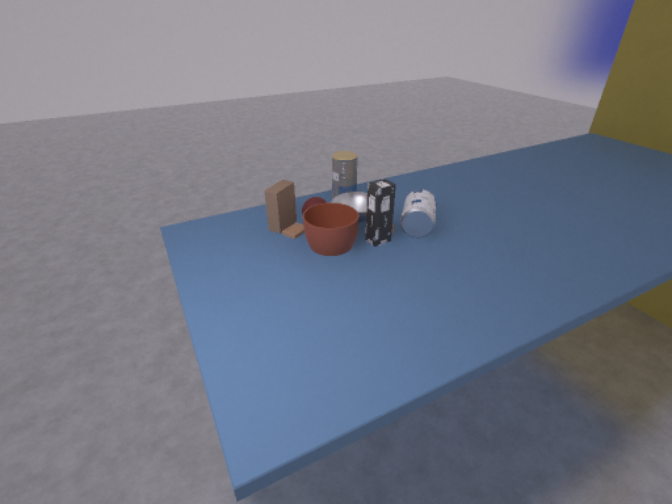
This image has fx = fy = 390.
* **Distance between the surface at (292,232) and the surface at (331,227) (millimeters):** 91 mm
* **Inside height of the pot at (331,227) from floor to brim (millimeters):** 69 mm
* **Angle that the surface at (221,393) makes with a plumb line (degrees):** 90 degrees
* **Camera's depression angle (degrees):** 33 degrees
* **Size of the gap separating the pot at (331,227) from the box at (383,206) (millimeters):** 19 mm
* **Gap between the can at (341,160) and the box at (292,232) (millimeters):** 160 mm
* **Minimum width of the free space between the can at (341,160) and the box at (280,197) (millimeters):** 143 mm
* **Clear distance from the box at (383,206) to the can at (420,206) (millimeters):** 31 mm
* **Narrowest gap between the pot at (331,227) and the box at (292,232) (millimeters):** 26 mm
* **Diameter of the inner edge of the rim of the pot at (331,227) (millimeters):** 113 mm
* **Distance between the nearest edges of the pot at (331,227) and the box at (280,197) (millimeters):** 66 mm
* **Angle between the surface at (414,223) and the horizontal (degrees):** 90 degrees
